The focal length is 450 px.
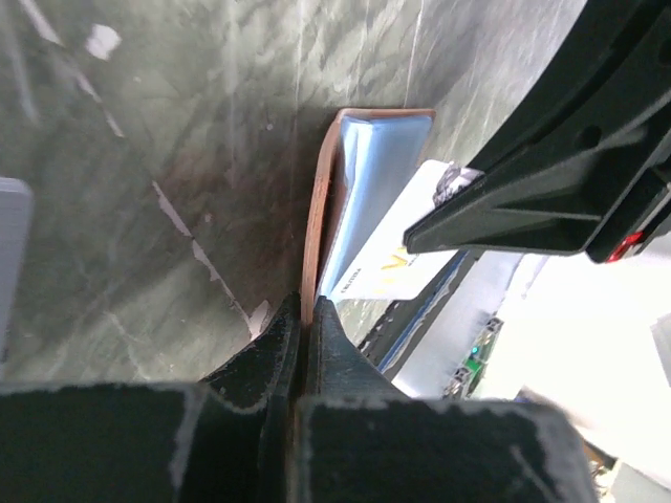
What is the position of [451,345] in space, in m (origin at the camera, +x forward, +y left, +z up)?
(0.625, -0.160, -0.130)

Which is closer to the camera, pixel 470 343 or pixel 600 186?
pixel 600 186

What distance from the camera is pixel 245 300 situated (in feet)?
0.607

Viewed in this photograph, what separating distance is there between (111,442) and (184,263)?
4.76 inches

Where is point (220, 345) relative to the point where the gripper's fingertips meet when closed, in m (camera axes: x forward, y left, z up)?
(0.036, 0.040, -0.020)

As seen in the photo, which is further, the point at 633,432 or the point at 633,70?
the point at 633,432

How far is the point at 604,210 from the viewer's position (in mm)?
184

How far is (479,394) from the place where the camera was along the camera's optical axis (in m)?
1.076

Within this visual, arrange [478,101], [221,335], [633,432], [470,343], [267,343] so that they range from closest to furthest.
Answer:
[267,343]
[221,335]
[478,101]
[470,343]
[633,432]

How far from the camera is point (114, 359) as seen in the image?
14.1 centimetres

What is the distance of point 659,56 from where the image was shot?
5.60 inches

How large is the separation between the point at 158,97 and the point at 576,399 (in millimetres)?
2328

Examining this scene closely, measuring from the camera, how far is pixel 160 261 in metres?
0.138

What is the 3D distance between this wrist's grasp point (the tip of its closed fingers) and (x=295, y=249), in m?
0.053

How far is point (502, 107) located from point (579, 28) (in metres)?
0.182

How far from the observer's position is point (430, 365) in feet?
1.848

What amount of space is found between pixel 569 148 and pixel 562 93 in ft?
0.073

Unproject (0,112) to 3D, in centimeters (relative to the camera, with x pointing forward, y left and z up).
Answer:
(8.8, 6.6, 2.7)

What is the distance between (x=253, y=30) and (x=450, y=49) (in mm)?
137

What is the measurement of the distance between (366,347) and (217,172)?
0.223 meters

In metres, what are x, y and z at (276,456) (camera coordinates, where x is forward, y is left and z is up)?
(0.054, 0.007, -0.025)

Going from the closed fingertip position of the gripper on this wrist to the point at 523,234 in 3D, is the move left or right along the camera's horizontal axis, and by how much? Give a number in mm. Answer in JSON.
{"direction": "right", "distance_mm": 93}

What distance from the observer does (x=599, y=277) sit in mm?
1256

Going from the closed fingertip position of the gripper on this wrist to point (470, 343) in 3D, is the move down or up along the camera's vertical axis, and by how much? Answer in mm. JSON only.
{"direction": "down", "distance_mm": 143}

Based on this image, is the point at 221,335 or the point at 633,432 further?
the point at 633,432

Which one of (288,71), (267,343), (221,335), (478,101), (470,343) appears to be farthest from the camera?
(470,343)

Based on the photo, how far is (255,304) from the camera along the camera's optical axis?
0.191 m
